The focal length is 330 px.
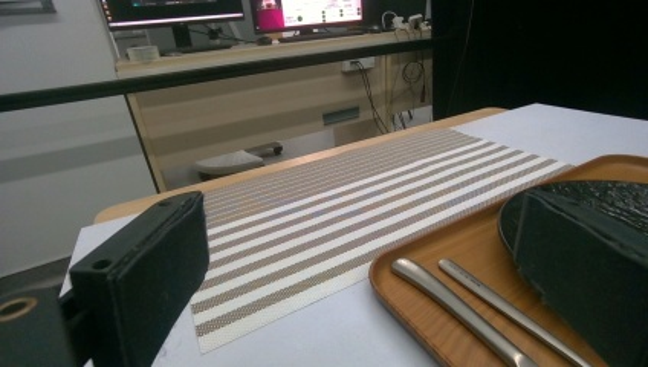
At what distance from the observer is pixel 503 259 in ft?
0.845

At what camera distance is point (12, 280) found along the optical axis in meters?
1.188

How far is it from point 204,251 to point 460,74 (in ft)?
5.250

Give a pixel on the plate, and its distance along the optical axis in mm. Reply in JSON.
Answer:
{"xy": [604, 199], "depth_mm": 293}

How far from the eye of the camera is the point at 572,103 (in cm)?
120.3

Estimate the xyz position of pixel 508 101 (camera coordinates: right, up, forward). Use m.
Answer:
(0.838, 0.371, 1.509)

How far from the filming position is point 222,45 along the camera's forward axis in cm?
152.1

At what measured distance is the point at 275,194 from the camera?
0.400 m

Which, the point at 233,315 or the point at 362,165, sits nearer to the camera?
the point at 233,315

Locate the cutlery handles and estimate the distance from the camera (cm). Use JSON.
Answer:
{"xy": [456, 302], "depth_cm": 21.5}

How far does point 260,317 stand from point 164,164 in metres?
1.295

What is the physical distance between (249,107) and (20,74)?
2.458 feet

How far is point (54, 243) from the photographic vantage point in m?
1.215

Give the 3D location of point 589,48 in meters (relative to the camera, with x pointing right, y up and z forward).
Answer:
(0.894, 0.456, 1.113)

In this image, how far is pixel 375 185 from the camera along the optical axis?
1.311 feet

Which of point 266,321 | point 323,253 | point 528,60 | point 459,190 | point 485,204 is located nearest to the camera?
point 266,321

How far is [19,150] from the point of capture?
1.076 meters

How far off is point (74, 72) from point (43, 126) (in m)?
0.204

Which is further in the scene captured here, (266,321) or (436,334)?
(266,321)
